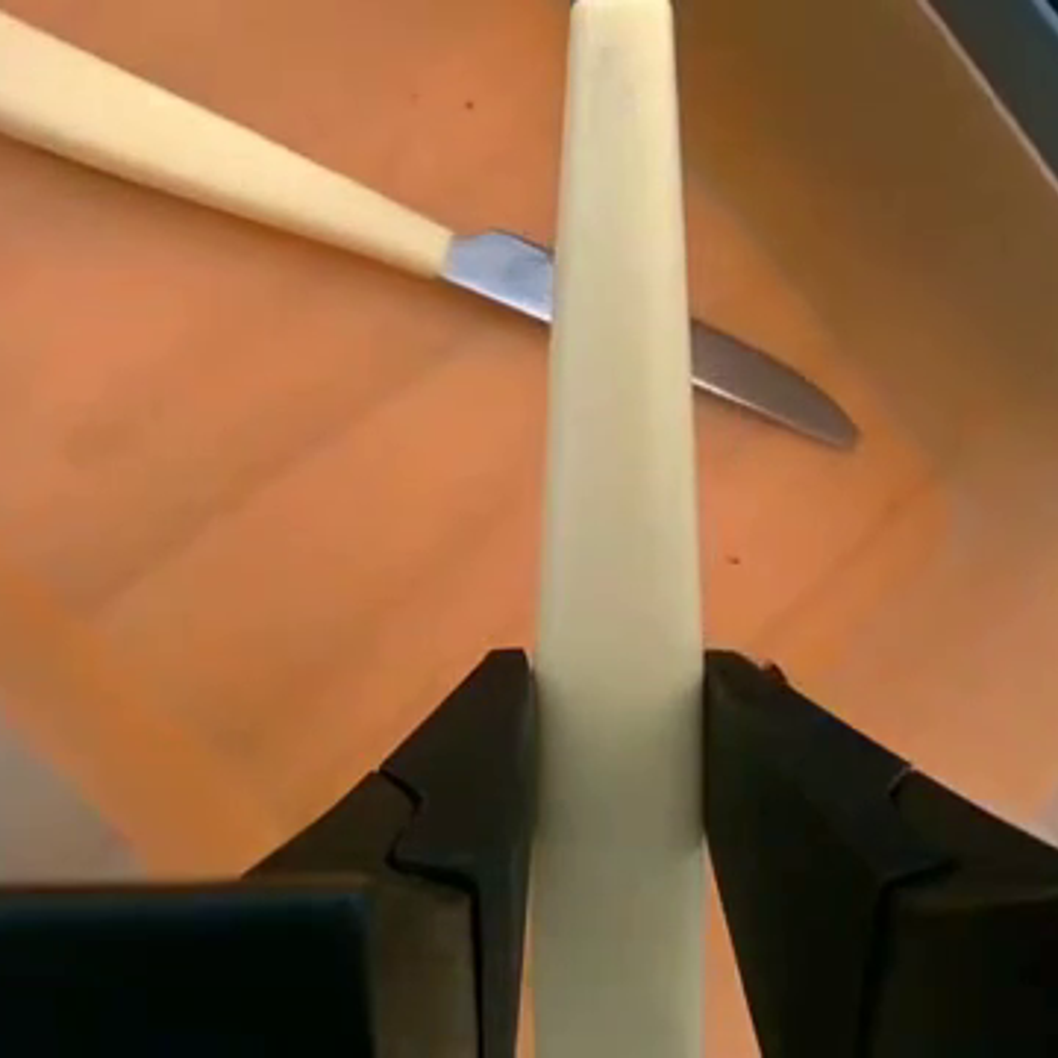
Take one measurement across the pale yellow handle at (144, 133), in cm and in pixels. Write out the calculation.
True size ≈ 1.7 cm
Endpoints: (124, 176), (164, 92)
Apparent size = √((164 − 124)² + (176 − 92)²) = 93 px
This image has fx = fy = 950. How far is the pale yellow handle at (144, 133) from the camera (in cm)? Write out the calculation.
Distance = focal length × true size / apparent size = 950 × 1.7 / 93 = 17.4 cm
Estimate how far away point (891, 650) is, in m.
0.229
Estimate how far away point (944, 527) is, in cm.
23.7
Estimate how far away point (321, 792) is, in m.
0.185
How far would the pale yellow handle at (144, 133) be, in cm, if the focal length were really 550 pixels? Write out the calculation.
Distance = focal length × true size / apparent size = 550 × 1.7 / 93 = 10.1 cm
